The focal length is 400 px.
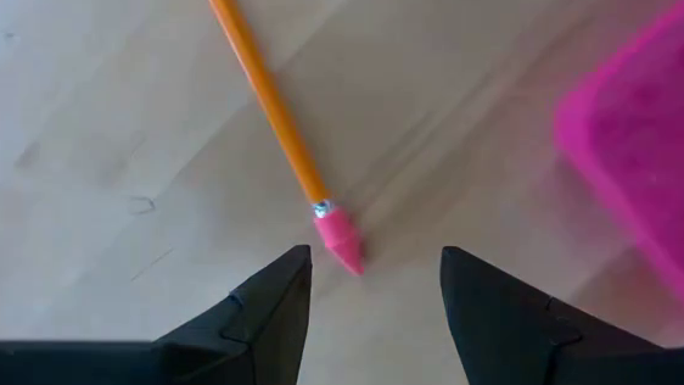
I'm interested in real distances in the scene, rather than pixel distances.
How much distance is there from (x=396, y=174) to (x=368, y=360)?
0.07 metres

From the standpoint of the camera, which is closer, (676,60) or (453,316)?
(453,316)

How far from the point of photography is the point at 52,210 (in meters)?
0.15

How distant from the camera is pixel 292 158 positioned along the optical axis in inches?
5.55

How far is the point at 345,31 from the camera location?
136 mm

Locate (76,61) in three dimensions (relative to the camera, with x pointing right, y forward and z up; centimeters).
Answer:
(-9.3, 13.8, 4.6)

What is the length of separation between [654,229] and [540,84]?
6.7cm

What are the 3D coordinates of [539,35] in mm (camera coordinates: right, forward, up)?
(69, 136, 54)

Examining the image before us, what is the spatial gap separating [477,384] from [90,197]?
5.59 inches

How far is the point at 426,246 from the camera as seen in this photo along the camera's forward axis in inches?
5.76

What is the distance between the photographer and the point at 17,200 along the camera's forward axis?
146mm

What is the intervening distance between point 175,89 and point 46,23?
0.160 ft

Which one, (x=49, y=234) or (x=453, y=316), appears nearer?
(x=453, y=316)

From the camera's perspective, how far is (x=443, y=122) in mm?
140

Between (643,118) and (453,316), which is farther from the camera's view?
(643,118)

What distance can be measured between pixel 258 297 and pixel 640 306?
15.3cm

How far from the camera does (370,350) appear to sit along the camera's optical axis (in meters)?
0.15

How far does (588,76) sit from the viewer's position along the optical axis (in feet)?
0.45

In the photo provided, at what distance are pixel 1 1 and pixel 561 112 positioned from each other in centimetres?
19.8

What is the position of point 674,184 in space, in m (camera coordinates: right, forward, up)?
(0.119, 0.138, 0.003)

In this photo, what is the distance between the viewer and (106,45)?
137mm
